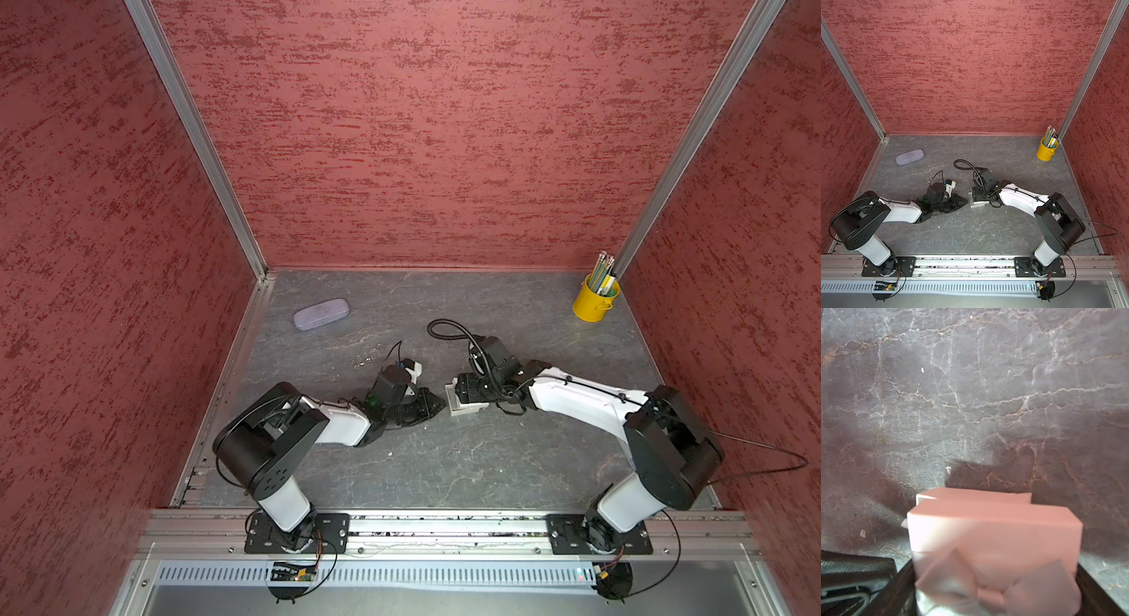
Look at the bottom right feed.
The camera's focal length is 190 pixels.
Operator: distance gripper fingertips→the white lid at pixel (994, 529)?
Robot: 3.0 cm
